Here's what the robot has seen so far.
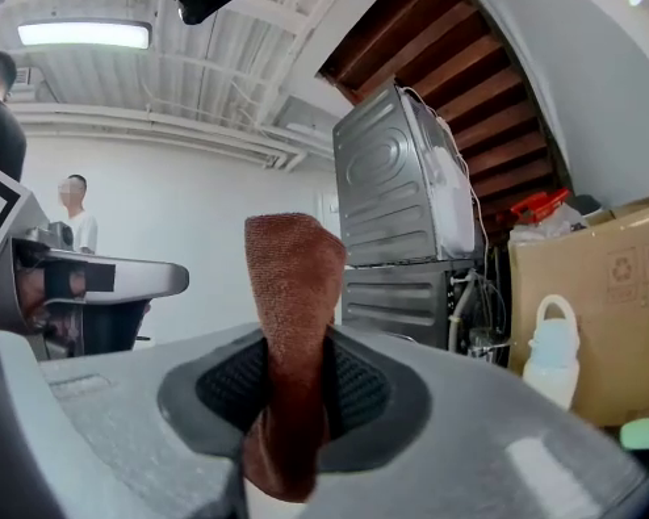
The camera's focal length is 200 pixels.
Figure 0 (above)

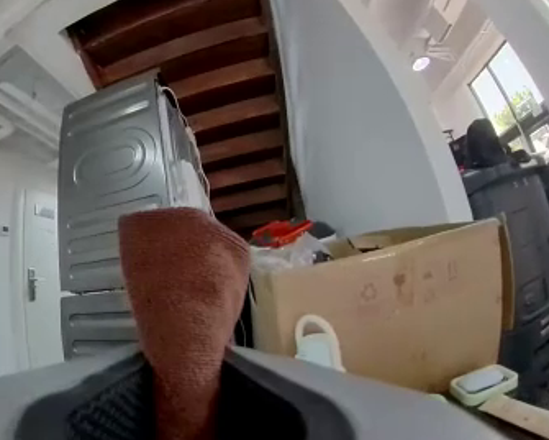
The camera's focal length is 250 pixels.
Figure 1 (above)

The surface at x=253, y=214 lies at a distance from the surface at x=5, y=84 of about 2377 mm.
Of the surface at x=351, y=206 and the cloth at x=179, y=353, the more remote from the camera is the surface at x=351, y=206.
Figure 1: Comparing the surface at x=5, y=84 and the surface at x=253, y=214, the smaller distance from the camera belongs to the surface at x=5, y=84.
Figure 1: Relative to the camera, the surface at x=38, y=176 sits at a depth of 1806 mm.
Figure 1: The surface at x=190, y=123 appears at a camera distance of 1706 mm.
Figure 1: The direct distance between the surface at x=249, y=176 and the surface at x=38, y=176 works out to 2268 mm.
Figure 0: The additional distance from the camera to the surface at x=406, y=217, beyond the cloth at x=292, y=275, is 628 mm.
